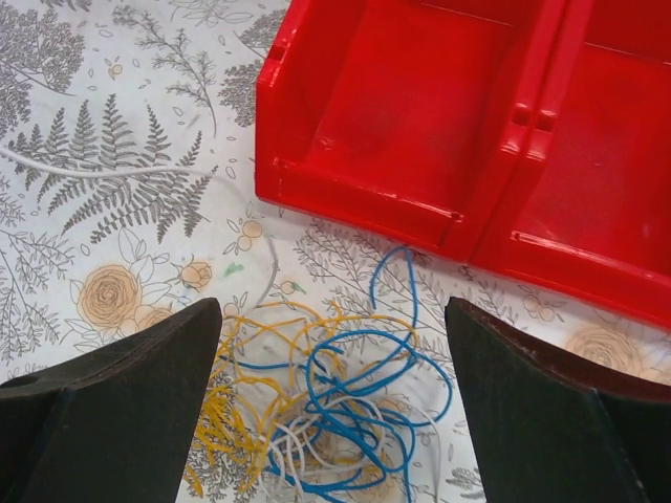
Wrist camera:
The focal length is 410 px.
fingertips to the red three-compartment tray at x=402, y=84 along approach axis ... 17.2 centimetres
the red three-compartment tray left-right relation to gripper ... Right
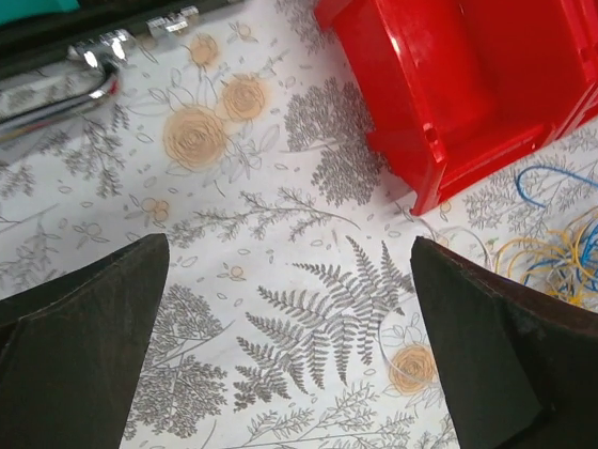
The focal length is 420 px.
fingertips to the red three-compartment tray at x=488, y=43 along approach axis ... 19.8 centimetres
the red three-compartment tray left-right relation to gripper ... Right
